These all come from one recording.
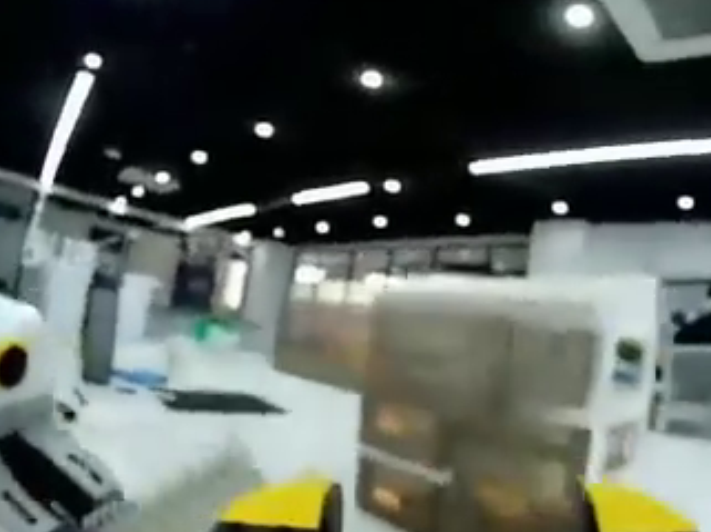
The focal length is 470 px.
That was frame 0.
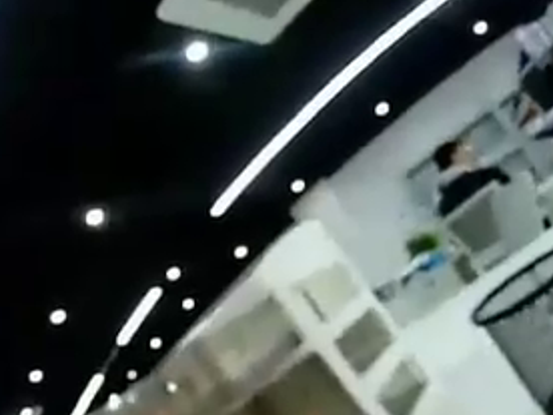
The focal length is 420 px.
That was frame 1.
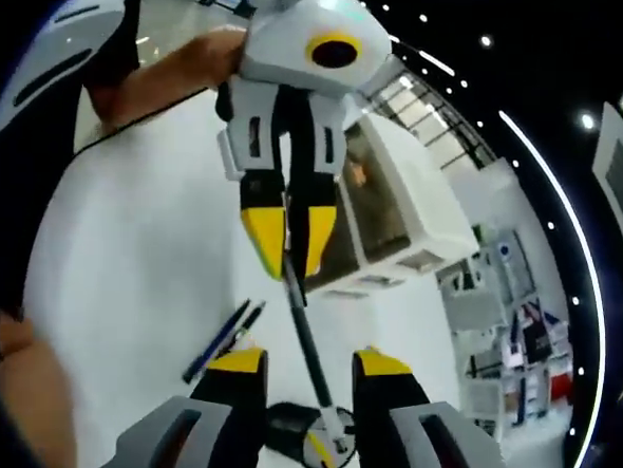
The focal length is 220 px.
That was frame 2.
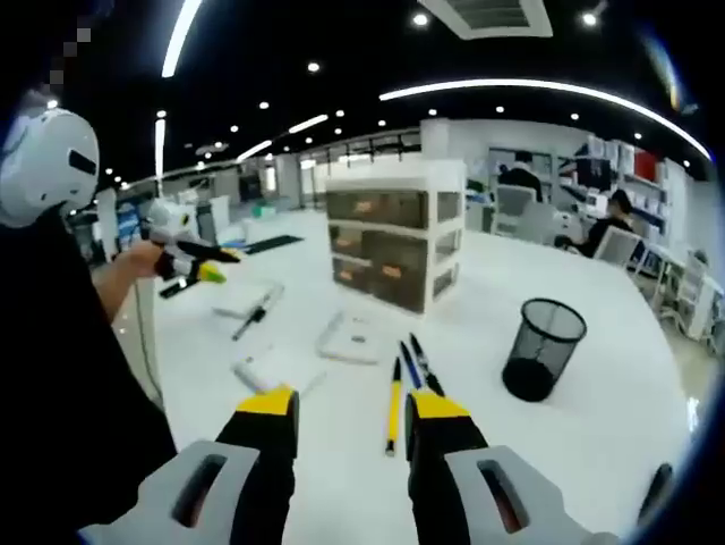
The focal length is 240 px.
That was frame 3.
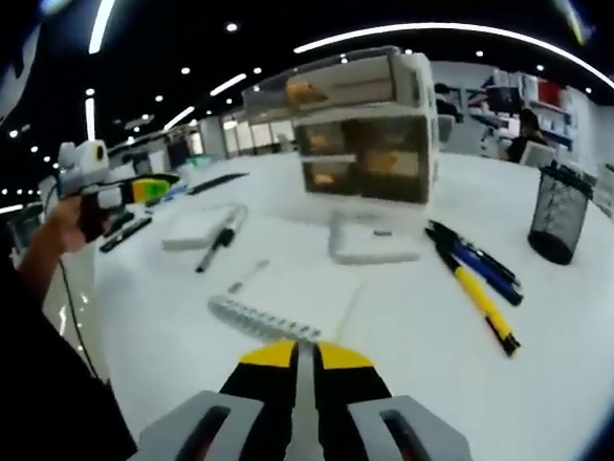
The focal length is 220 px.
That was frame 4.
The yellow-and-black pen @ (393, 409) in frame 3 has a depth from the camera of 0.22 meters.
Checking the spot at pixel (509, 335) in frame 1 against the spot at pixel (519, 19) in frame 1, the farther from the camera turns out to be the spot at pixel (519, 19) in frame 1.
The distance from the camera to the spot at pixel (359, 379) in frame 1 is 0.38 meters.
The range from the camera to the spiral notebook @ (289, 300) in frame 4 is 0.17 meters.
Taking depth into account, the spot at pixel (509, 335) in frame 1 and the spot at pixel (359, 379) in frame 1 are 0.21 meters apart.
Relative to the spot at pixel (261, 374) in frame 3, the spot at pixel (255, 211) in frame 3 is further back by 1.31 meters.
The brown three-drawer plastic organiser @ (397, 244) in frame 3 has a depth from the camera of 0.38 meters.
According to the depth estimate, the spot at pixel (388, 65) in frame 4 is 0.15 meters from the camera.
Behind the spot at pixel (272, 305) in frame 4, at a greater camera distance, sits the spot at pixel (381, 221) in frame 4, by 0.10 meters.
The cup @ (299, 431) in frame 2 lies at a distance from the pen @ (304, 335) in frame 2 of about 0.15 meters.
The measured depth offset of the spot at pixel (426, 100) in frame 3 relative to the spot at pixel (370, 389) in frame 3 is 3.41 meters.
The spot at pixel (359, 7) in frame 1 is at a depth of 3.27 meters.
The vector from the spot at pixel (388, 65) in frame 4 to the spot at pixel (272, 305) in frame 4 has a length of 0.23 meters.
